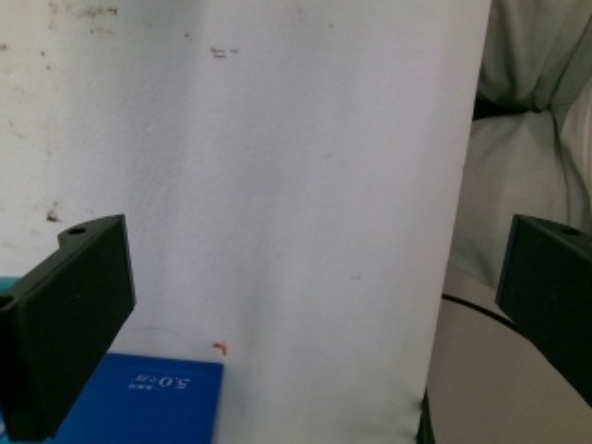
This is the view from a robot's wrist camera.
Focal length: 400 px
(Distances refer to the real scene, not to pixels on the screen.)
point-to-point distance point [224, 26]–point [0, 154]:
6 inches.
point [224, 26] depth (from camera):
9 inches.
shallower of point [0, 154] and point [494, 385]:
Point [0, 154].
point [389, 243] depth estimate:
10 inches.
estimated depth of point [252, 180]:
10 inches.
